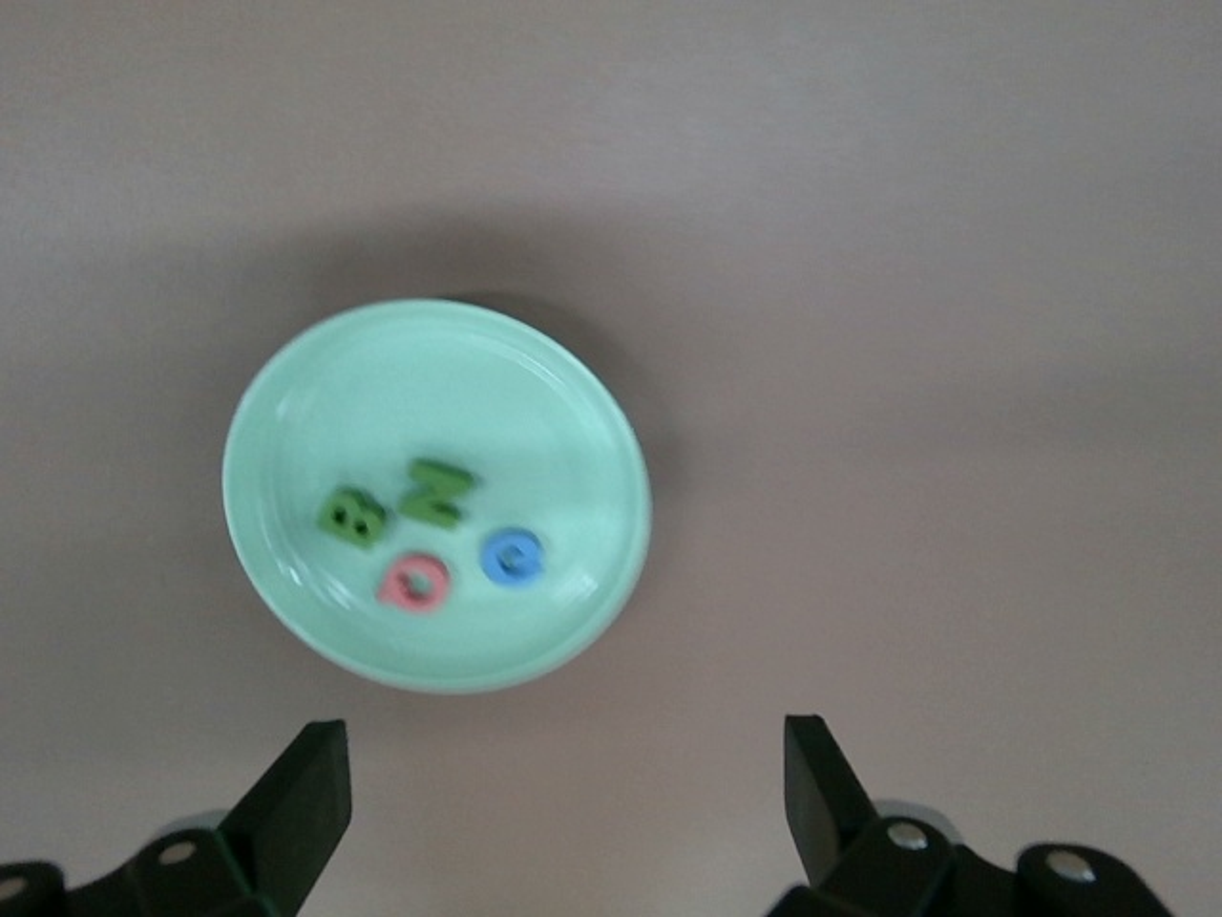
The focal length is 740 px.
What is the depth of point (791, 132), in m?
0.319
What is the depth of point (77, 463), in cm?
36.1
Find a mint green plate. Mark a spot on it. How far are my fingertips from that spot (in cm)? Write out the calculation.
Where the fingertips would meet: pixel (566, 730), depth ≈ 16.4 cm
Mint green plate: pixel (392, 383), depth ≈ 34.8 cm
Ahead = object depth - fingertip depth = 34.8 - 16.4 = 18.4 cm
Right of the fingertips ≈ -9.4 cm
Down from the fingertips ≈ -9.7 cm
Total distance = √(ahead² + right² + down²) = √(18.4² + (-9.4)² + (-9.7)²) = 22.8 cm
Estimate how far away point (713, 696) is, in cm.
41.6
